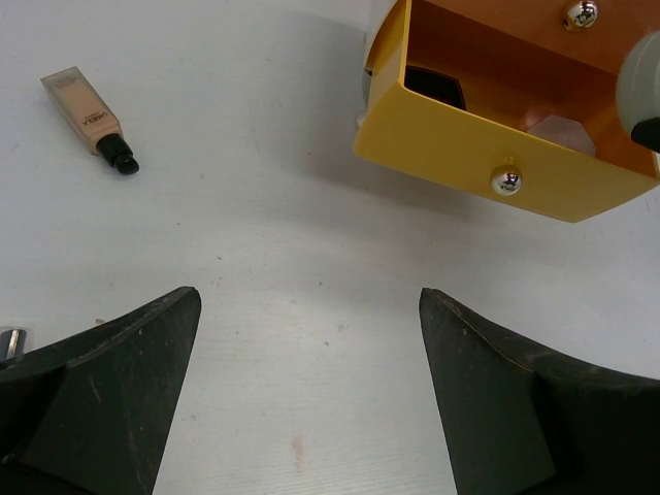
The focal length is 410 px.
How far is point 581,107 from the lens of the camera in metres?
0.374

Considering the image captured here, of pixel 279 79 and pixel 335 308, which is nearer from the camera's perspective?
pixel 335 308

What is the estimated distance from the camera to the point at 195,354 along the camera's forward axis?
0.329 metres

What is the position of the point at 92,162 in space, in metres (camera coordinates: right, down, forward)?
(-0.203, -0.079, 0.354)

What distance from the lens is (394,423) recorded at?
357 millimetres

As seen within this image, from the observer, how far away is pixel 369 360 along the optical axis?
14.51 inches

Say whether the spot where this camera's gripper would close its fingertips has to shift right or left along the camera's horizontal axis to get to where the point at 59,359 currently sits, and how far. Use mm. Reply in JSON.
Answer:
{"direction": "left", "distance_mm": 48}

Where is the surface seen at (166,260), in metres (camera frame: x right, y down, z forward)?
(-0.133, 0.008, 0.346)

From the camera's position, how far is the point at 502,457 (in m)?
0.080

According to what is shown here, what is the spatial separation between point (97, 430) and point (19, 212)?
318mm

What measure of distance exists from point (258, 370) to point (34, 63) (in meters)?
0.346

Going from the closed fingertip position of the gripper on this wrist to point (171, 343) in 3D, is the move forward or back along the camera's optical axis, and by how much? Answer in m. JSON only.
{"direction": "back", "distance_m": 0.025}

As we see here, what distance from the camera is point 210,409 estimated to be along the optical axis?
319 millimetres

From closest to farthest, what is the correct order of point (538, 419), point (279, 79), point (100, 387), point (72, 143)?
point (538, 419), point (100, 387), point (72, 143), point (279, 79)

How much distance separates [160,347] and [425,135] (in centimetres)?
22.9

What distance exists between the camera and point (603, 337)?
1.490 feet

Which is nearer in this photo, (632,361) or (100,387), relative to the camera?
(100,387)

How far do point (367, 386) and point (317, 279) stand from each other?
0.346 feet

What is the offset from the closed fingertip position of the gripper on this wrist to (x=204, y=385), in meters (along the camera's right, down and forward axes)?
(-0.089, 0.090, 0.174)

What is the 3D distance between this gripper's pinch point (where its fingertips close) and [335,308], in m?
0.229

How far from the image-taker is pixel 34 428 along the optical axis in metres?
0.067

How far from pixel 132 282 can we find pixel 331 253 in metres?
0.177

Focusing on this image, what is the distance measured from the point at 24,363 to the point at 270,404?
0.274m

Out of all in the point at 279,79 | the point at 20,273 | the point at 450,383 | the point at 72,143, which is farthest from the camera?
the point at 279,79

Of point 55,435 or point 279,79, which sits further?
point 279,79

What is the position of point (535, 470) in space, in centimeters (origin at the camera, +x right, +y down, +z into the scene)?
(3.7, 3.8, 7.0)

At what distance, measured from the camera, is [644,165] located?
1.011ft
